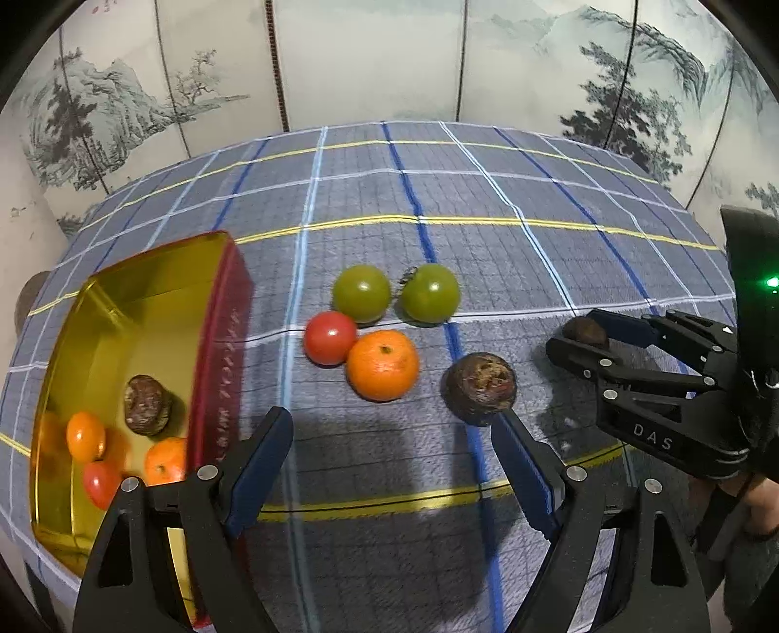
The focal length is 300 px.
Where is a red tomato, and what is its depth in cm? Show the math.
Location: (330, 339)
Opposite edges: (314, 363), (341, 313)
Apparent span = √((341 − 314)² + (363 − 313)²) = 57 px
True span ≈ 3.2 cm
Depth = focal length × true span / apparent span = 300 × 3.2 / 57 = 16.8 cm
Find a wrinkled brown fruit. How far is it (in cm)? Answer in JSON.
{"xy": [480, 387], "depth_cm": 14.0}
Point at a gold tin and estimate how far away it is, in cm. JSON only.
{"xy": [229, 312], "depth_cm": 16.2}
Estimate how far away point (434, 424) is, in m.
0.153
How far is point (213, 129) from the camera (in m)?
0.696
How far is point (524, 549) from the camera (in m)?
0.111
